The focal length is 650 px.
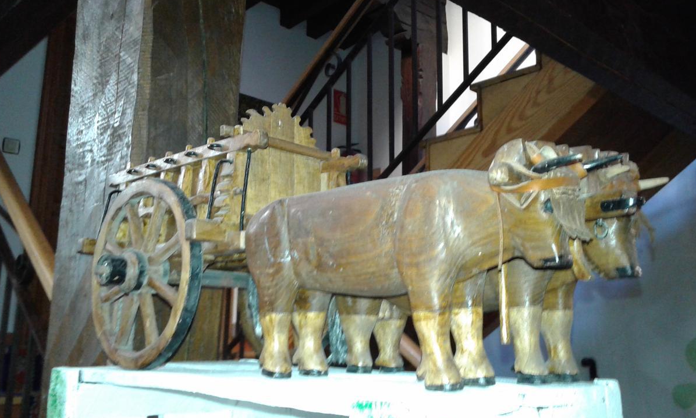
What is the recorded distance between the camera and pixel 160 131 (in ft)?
4.96

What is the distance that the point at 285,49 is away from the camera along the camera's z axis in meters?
4.97

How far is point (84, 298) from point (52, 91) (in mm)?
2533

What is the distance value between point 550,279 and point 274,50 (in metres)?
4.22

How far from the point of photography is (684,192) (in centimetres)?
280

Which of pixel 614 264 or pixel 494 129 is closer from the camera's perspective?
pixel 614 264

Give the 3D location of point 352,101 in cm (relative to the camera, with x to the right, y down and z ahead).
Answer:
(4, -84, 504)

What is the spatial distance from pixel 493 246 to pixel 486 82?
1.65 m

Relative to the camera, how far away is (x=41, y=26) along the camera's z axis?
8.18 ft

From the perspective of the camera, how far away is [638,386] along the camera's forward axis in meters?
2.80

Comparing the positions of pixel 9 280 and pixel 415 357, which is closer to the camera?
pixel 415 357

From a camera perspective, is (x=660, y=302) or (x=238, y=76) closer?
(x=238, y=76)

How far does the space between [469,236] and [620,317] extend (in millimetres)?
2366

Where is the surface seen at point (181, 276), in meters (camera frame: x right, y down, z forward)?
(-0.27, 0.11, 1.04)

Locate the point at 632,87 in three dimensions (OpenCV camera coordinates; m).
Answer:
(0.80, -0.34, 1.81)

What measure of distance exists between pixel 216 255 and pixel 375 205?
35 centimetres

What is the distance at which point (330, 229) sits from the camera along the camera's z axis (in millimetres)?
951

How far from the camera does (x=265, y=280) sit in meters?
1.01

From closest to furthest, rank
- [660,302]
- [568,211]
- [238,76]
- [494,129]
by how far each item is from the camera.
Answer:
[568,211] → [238,76] → [494,129] → [660,302]

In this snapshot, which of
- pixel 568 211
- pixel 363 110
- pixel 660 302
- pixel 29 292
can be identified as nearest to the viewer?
pixel 568 211

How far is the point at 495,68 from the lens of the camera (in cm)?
387

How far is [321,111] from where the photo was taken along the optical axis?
16.0 ft

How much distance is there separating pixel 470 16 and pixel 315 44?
60.3 inches
